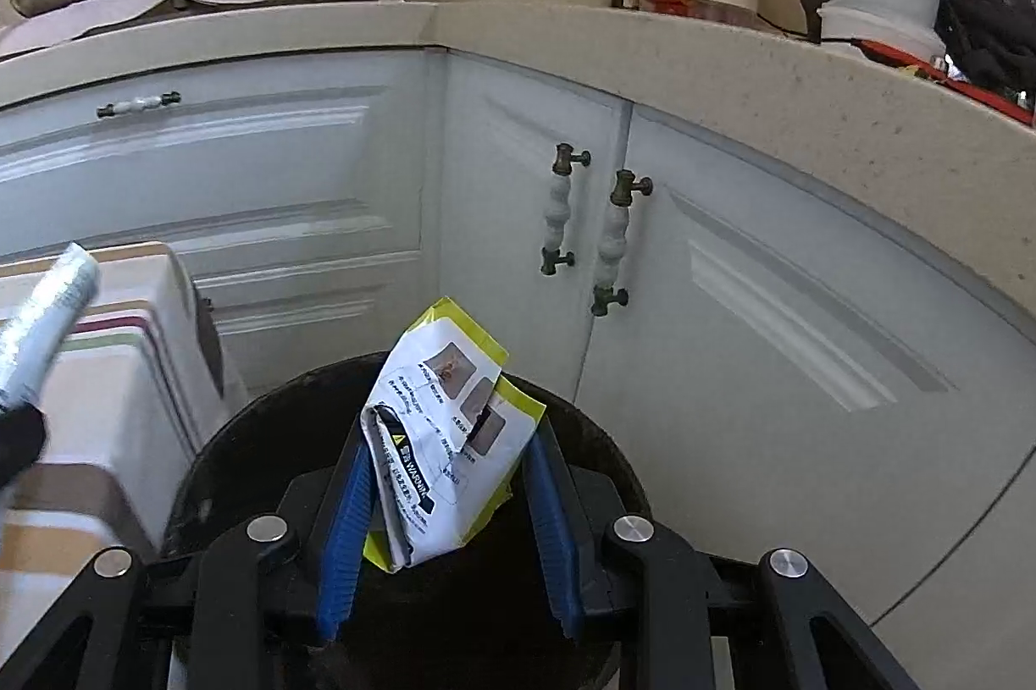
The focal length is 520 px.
1. Do you know how wide the yellow-edged packet is? Answer in millimetres.
35 mm
2. How much distance separates the camera from the yellow-edged packet? Answer in millimetres.
109 mm
